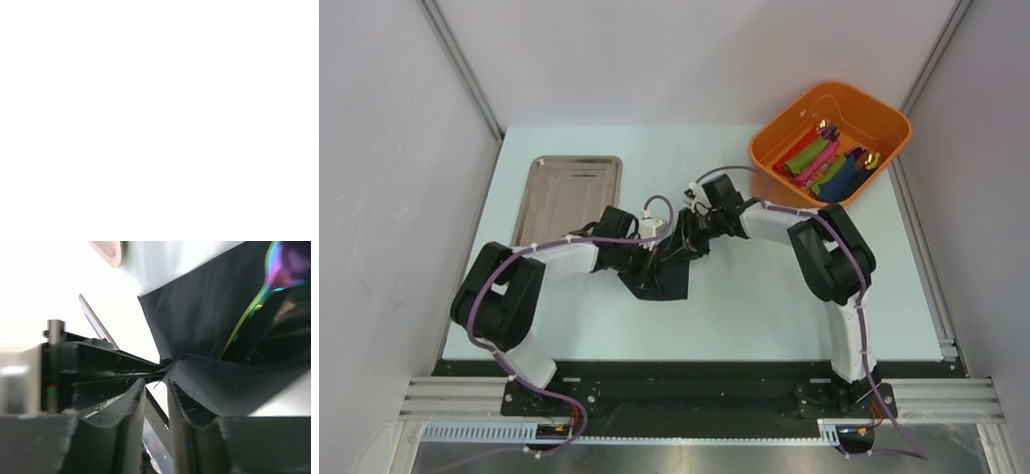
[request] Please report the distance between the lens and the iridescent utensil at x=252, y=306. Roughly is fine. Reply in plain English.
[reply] It's roughly 4 inches from the lens.
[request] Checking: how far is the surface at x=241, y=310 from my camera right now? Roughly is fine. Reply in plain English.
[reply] Roughly 4 inches.
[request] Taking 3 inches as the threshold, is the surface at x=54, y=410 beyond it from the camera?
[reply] Yes
